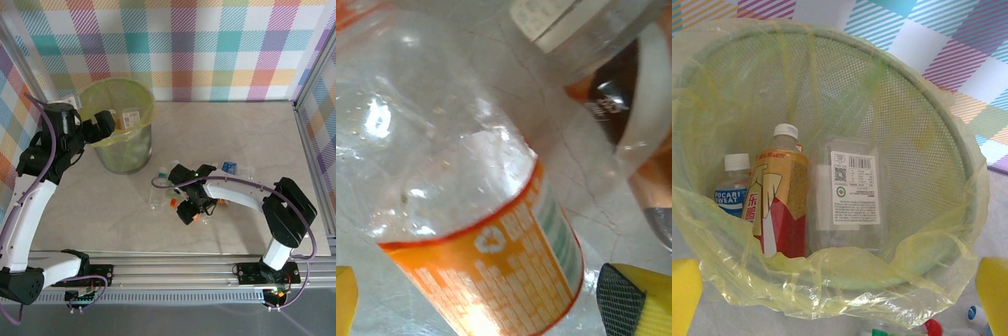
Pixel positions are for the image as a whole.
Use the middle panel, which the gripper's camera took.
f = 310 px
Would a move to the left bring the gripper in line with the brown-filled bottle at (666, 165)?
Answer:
No.
